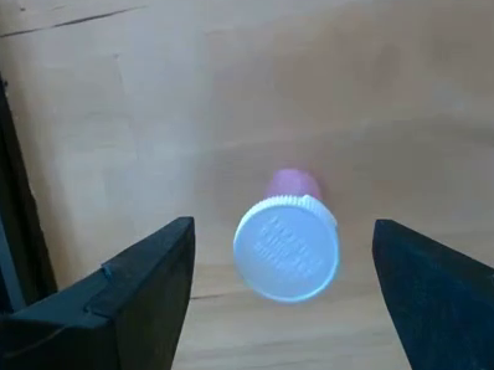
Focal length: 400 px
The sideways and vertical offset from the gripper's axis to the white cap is 0.1 cm to the right and 0.4 cm down.
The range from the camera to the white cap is 10.3 cm.
